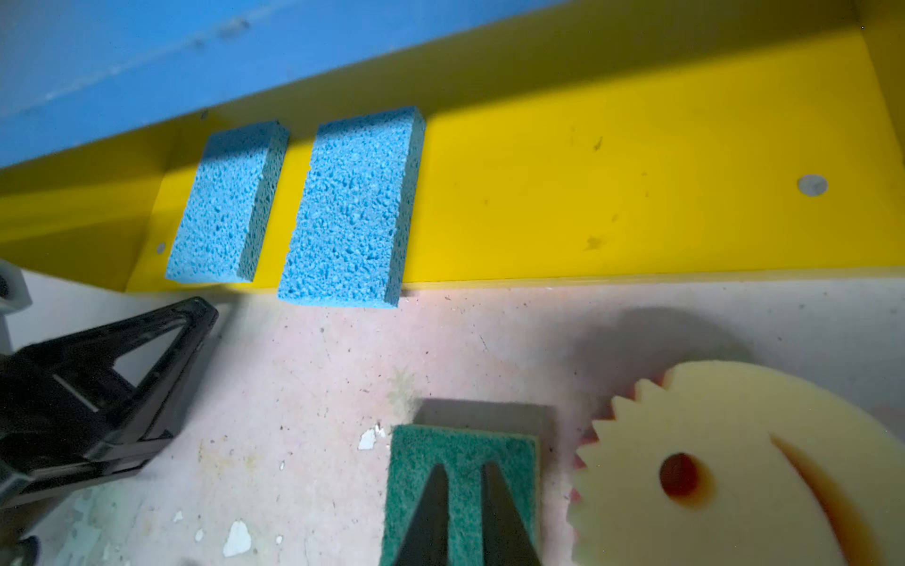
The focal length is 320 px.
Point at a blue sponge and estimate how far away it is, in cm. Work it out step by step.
Position in the image: (218, 242)
Endpoints: (207, 282), (247, 126)
Apparent size = √((247 − 207)² + (282 − 126)²) = 161 px
Real size ≈ 12.1 cm
Depth = focal length × real size / apparent size = 320 × 12.1 / 161 = 24.0 cm
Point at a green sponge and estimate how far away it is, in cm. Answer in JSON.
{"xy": [425, 446], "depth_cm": 15.2}
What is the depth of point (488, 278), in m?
0.174
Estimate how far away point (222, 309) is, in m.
0.245
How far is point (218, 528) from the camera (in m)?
0.197
